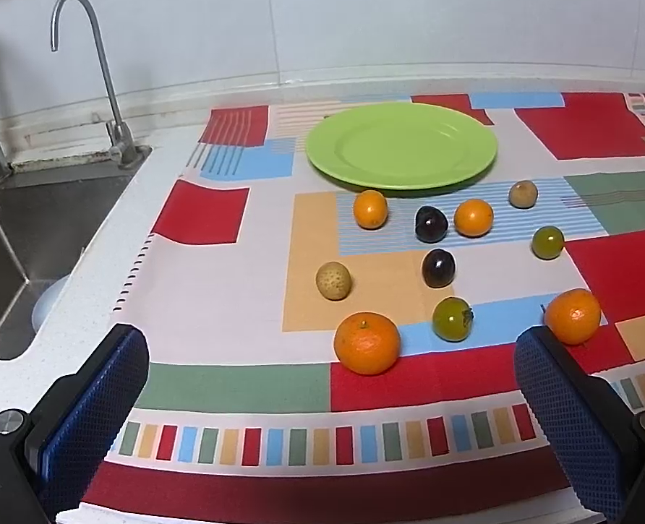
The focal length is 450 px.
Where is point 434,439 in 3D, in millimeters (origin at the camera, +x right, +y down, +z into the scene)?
(63, 104, 237)

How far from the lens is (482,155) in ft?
1.46

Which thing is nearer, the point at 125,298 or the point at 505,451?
the point at 505,451

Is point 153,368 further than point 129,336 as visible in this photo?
Yes

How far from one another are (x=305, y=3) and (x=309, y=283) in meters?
0.41

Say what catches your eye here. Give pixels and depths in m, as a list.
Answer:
- empty green plate (402, 147): 0.498 m
- colourful patterned cloth (612, 139): 0.492 m

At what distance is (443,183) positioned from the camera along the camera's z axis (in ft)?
1.32

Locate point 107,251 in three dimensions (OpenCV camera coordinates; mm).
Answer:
(-210, -5, 398)

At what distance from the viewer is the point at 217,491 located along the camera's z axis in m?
0.22

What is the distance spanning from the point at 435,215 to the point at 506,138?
235mm

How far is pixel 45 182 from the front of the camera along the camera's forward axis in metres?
0.57

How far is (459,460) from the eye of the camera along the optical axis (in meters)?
0.22

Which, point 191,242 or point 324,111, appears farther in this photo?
point 324,111

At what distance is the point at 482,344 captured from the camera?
0.28 meters

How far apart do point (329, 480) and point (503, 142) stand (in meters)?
0.44

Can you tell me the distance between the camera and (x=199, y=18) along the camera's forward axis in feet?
1.75

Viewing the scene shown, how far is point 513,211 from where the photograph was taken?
0.39 metres

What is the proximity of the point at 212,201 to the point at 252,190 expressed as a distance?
44 mm
